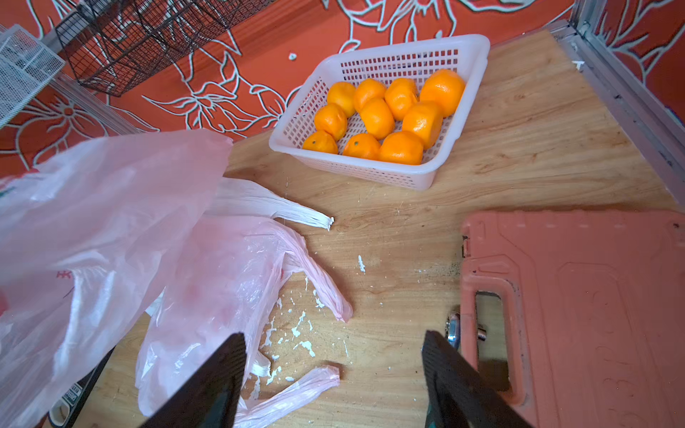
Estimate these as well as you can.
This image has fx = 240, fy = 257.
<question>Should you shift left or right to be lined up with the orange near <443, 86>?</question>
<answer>right</answer>
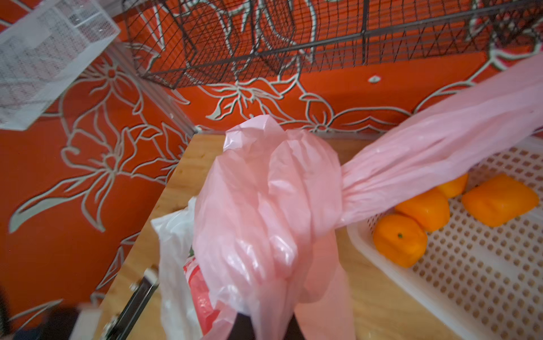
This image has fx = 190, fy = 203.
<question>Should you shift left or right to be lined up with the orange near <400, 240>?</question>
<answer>right</answer>
